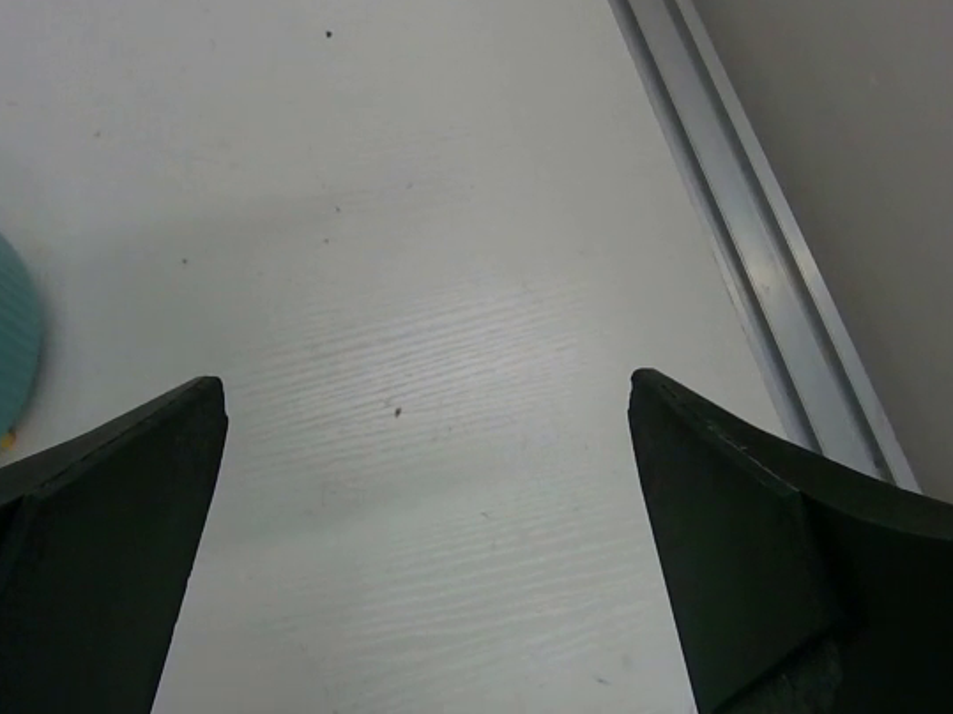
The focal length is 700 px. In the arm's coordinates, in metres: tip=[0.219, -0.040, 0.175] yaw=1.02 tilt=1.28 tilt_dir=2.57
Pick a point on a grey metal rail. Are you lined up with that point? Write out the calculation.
Grey metal rail: at (713, 204)
Where the gripper would land if lowered vertically: (411, 489)
Offset right in the image ≈ 0.157 m
Offset up in the image ≈ 0.148 m
Image right, in the arm's axes = (cos(yaw), sin(yaw)) = (cos(1.02), sin(1.02)) = (0.523, 0.852)
Image up, in the arm's axes = (-sin(yaw), cos(yaw)) = (-0.852, 0.523)
Move = offset right × image right + offset up × image up = 0.157 × (0.523, 0.852) + 0.148 × (-0.852, 0.523) = (-0.044, 0.211) m
Target = tip + move = (0.219, -0.040) + (-0.044, 0.211) = (0.175, 0.171) m
Distance to move = √((-0.044)² + 0.211²) = 0.216 m
Lined up (within 0.02 m)? 0.216 ≥ 0.02, so no
